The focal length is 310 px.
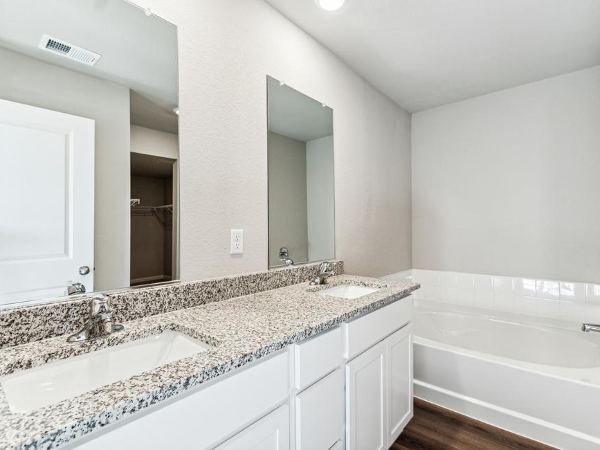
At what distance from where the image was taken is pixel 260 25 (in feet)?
5.43

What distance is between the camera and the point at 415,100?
2956 mm

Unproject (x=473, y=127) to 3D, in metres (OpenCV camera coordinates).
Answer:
(1.61, -0.91, 2.90)

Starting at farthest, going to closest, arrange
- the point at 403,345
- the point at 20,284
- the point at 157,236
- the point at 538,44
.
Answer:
the point at 538,44
the point at 403,345
the point at 157,236
the point at 20,284

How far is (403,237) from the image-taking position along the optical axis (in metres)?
3.11

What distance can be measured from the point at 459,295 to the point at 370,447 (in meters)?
1.99

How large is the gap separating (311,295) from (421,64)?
6.41ft

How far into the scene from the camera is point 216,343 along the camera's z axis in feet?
2.90

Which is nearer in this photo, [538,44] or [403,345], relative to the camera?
[403,345]

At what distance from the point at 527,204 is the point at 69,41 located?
10.4 ft

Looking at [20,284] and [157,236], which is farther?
[157,236]

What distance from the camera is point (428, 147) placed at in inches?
125

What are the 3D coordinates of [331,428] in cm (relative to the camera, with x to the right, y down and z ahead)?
(12, 76, 116)

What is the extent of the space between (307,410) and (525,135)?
284 cm

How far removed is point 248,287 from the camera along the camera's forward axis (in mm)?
1512

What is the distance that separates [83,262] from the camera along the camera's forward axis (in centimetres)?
102

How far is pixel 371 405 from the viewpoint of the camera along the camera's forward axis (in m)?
1.40

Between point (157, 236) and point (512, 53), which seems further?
point (512, 53)

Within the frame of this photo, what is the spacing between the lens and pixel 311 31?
194 cm

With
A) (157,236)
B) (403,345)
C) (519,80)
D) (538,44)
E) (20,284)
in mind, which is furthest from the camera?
(519,80)

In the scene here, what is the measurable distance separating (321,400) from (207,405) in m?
0.51

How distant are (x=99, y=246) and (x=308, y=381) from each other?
2.78 ft

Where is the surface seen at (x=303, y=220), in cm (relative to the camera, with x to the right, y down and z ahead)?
(2, -3, 196)
